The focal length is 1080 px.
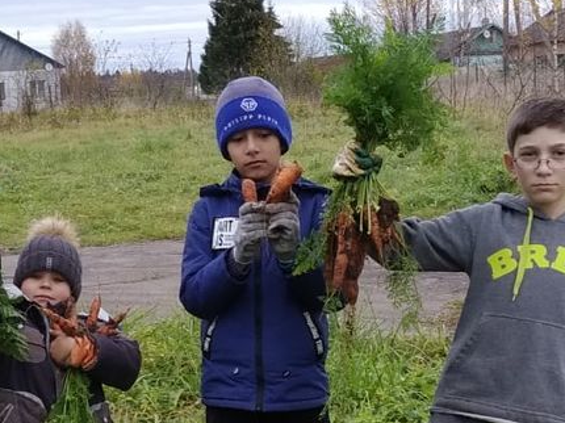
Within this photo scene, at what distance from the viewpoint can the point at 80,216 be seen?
13817 mm

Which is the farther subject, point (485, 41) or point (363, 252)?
point (485, 41)

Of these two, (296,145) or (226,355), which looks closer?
(226,355)

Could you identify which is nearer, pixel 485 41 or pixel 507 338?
pixel 507 338

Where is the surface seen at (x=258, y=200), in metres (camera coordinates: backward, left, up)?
(-3.33, 0.08, 0.03)

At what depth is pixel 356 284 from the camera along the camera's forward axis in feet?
10.5

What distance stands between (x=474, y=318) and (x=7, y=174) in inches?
623

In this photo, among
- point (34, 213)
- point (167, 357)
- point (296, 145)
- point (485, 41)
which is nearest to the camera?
point (167, 357)

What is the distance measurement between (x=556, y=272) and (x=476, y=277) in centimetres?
22

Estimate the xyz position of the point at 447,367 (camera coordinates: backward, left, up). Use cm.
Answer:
(-316, -48, -46)

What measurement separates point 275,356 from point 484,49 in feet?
96.4

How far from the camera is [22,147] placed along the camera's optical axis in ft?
76.2

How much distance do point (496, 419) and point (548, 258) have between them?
0.48m

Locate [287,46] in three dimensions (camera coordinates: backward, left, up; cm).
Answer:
(-3354, -11, 497)

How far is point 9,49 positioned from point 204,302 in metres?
67.2

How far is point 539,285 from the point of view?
3.07 metres

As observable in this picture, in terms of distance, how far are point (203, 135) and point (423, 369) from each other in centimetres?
1837

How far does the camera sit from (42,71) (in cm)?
3554

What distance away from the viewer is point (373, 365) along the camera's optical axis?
20.8ft

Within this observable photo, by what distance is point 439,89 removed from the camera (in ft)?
11.1

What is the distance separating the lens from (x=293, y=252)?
10.4 feet

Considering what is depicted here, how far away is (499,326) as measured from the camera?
121 inches

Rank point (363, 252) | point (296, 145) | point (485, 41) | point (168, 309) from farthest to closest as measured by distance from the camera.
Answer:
point (485, 41) → point (296, 145) → point (168, 309) → point (363, 252)
